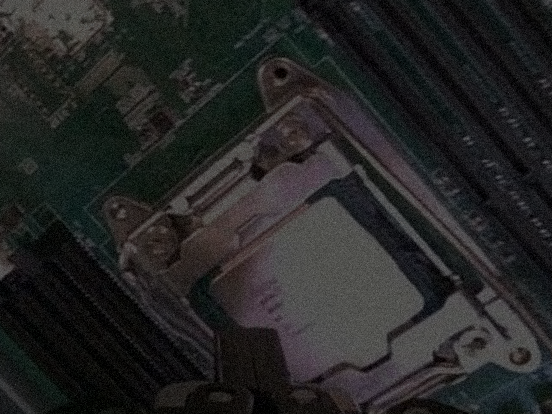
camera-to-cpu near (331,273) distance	17cm.
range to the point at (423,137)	16cm.
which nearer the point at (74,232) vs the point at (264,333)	The point at (264,333).
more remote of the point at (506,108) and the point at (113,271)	The point at (113,271).
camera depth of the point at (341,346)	18cm.
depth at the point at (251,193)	17cm.
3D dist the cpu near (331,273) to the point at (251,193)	3cm.
